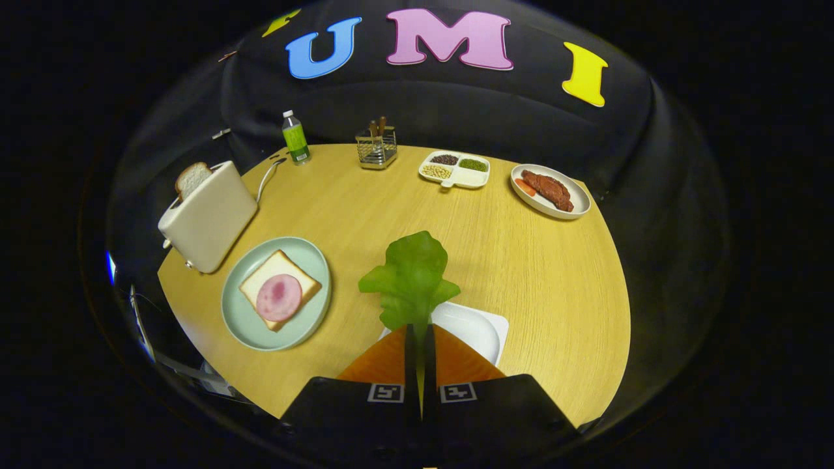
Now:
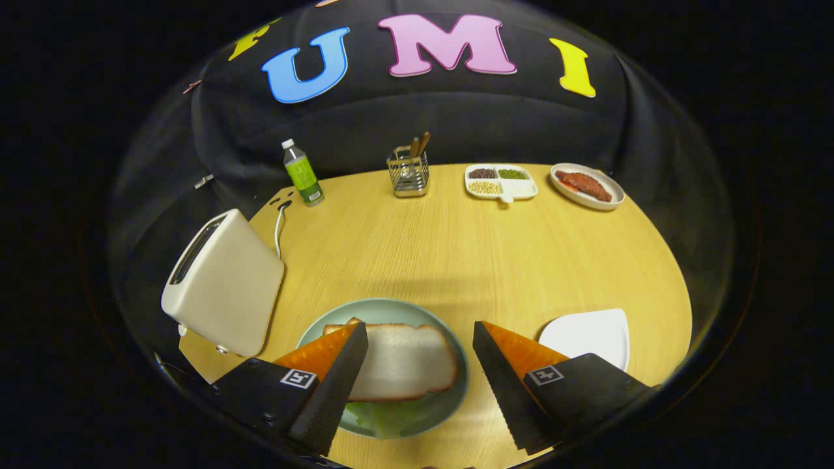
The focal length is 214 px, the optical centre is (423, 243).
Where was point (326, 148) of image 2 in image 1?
[324, 119]
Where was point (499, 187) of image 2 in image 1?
[449, 173]
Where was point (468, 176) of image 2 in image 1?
[429, 159]
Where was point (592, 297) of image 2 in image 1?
[480, 290]
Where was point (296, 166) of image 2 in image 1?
[291, 132]
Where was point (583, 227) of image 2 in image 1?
[517, 225]
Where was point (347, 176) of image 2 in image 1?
[338, 144]
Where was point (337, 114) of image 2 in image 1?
[340, 90]
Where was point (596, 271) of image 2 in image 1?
[502, 268]
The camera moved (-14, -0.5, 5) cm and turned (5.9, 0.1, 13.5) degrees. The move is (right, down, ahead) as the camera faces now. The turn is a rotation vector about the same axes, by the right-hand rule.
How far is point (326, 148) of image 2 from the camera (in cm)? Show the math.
Match in image 1: (324, 119)
Lens distortion: too large to triangulate
Depth ≈ 59.6 cm
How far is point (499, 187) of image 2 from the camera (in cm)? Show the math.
Match in image 1: (449, 173)
Lens distortion: too large to triangulate
Depth ≈ 42.6 cm
